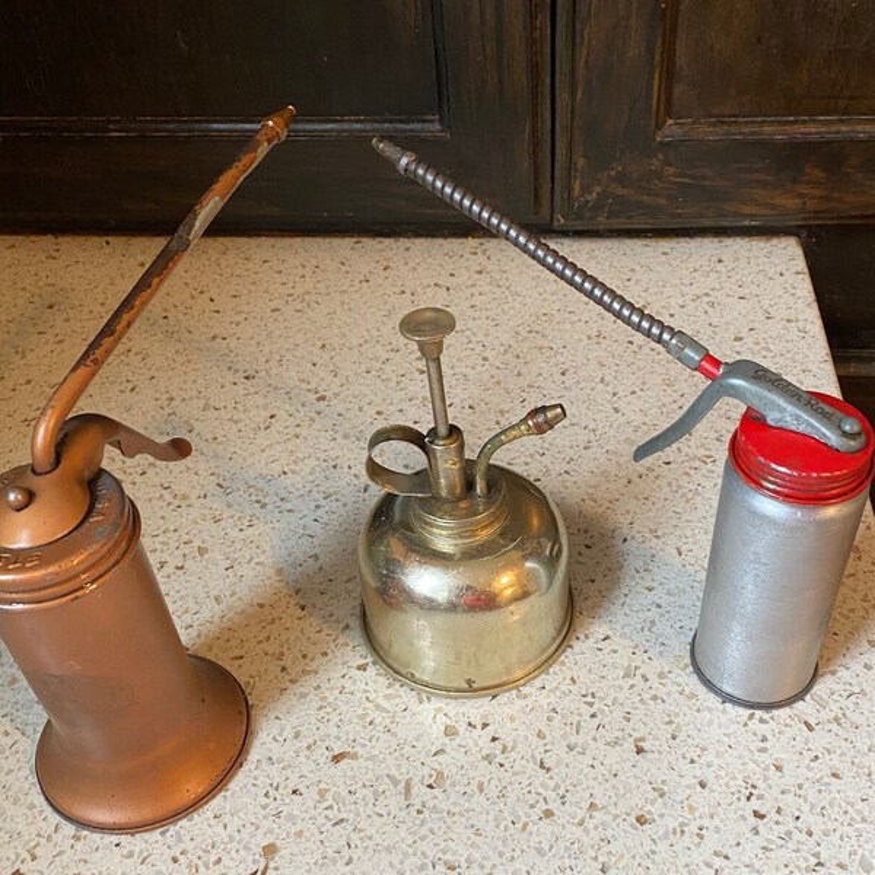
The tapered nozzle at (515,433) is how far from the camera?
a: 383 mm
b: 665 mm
b: 665 mm
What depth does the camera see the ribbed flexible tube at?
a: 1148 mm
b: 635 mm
b: 635 mm
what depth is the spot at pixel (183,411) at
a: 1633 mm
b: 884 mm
b: 884 mm
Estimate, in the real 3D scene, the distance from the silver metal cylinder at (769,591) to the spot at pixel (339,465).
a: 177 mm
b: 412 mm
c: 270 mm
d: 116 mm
c: 270 mm
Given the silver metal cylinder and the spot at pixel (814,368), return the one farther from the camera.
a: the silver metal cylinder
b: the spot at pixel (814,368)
b: the spot at pixel (814,368)
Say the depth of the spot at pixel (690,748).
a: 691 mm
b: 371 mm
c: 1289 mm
a: 691 mm
